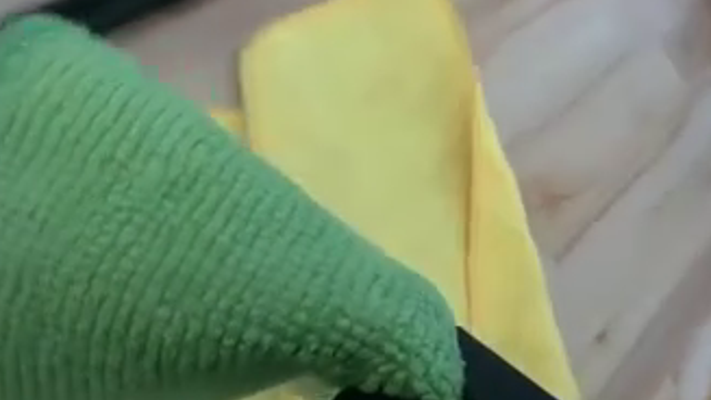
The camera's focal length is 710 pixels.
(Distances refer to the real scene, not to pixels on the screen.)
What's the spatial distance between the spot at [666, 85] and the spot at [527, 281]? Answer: 0.221 metres
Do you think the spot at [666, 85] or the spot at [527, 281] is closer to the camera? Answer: The spot at [527, 281]
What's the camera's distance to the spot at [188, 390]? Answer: 0.092 metres
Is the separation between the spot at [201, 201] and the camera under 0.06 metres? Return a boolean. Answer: False
